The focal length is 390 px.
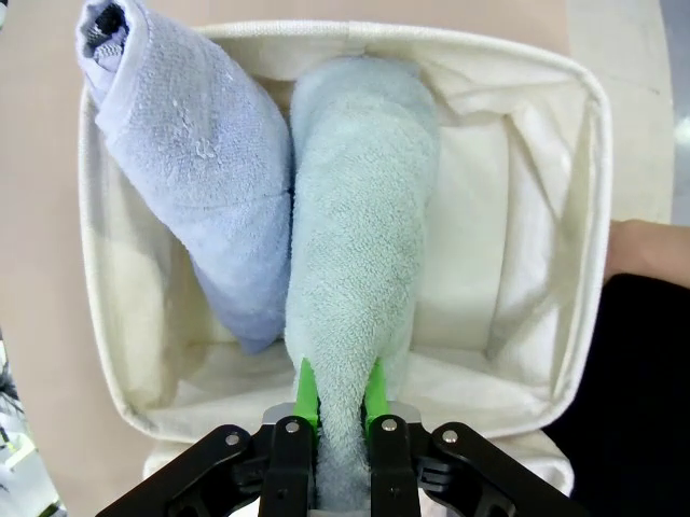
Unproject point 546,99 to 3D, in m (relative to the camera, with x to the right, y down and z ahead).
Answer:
(0.124, -0.104, 0.206)

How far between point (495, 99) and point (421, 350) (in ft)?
0.606

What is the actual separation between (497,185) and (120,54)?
268mm

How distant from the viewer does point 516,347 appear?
0.258 m

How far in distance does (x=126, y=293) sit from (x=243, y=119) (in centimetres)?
11.7

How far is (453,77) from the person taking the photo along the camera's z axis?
201 mm

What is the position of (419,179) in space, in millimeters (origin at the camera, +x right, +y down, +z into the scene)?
(30, -36, 155)

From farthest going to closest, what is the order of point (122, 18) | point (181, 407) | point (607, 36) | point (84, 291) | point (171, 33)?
point (607, 36), point (84, 291), point (181, 407), point (171, 33), point (122, 18)

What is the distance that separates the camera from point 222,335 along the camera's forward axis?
12.40 inches

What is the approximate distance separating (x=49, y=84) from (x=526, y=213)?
452mm

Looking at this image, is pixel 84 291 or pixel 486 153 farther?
pixel 84 291

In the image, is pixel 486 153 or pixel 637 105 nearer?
pixel 486 153

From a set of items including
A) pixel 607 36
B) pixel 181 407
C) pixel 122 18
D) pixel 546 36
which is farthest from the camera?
pixel 607 36

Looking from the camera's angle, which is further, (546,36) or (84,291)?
(84,291)

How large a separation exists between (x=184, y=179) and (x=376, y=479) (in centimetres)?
13.7

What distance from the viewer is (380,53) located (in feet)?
0.580

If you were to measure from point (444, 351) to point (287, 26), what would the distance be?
24.7 centimetres

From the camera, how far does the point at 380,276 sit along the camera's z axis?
138 millimetres

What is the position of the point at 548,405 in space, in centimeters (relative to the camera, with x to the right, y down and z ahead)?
(12.9, 8.8, 21.6)

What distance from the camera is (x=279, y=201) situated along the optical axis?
0.654 ft

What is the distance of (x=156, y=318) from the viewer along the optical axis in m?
0.219

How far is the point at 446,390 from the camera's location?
232mm

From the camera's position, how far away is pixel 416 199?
15.3 cm
